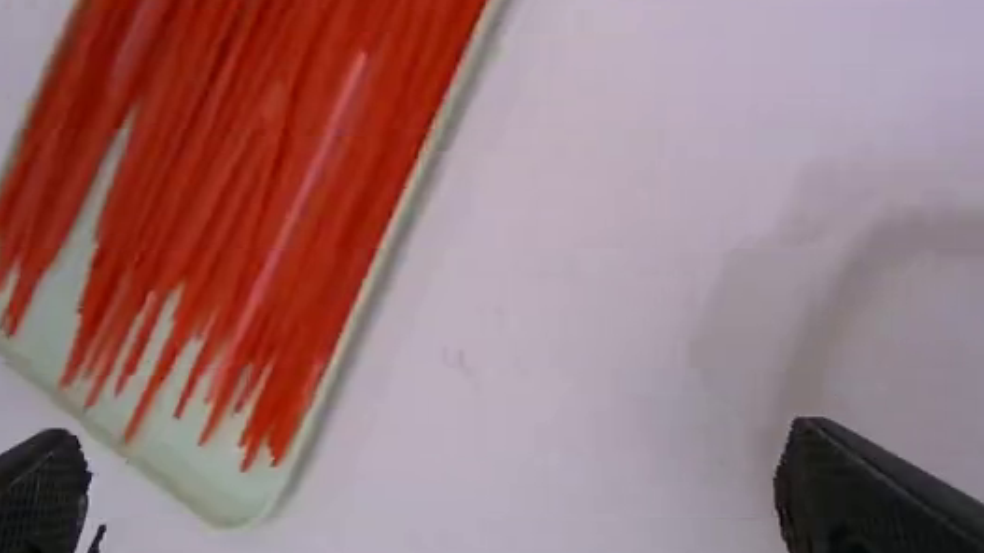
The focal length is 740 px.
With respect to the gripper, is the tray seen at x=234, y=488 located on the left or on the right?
Left

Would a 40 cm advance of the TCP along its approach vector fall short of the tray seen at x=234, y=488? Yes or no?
No

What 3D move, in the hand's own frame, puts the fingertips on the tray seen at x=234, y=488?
9.5 cm to the left; 20.3 cm down; 18.1 cm forward

